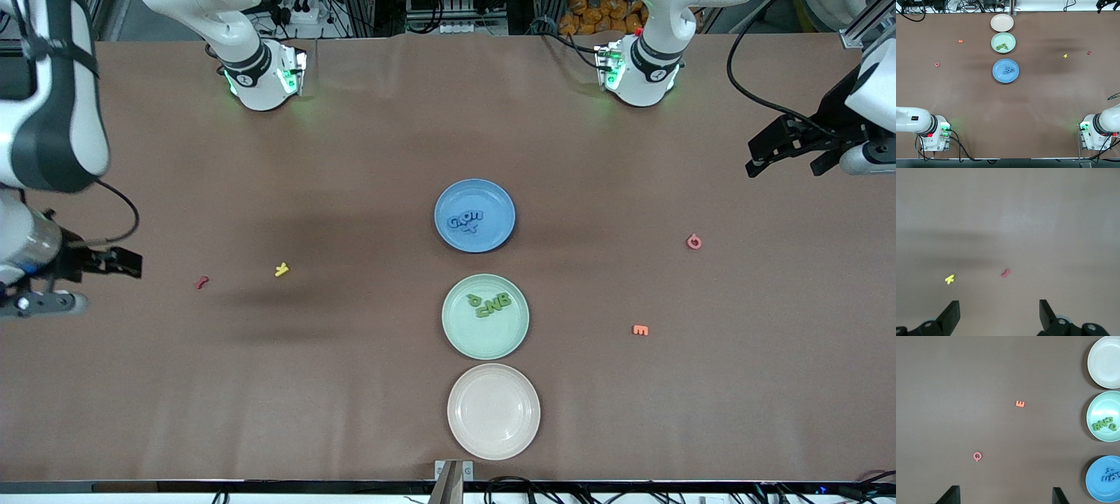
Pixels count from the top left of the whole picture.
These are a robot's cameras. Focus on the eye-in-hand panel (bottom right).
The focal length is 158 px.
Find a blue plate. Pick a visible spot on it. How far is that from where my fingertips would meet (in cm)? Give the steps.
Where the fingertips would meet: at (1006, 494), depth ~ 16.4 cm
Blue plate: at (1110, 478), depth ~ 65.0 cm
Ahead = object depth - fingertip depth = 65.0 - 16.4 = 48.6 cm
Right of the fingertips ~ 40.2 cm
Down from the fingertips ~ 11.9 cm
Straight-line distance = sqrt(ahead**2 + right**2 + down**2) = sqrt(48.6**2 + 40.2**2 + 11.9**2) = 64.2 cm
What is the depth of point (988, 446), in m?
0.634
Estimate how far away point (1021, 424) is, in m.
0.628
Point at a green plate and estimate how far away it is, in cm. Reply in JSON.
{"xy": [1111, 416], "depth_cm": 62.4}
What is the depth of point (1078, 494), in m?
0.662
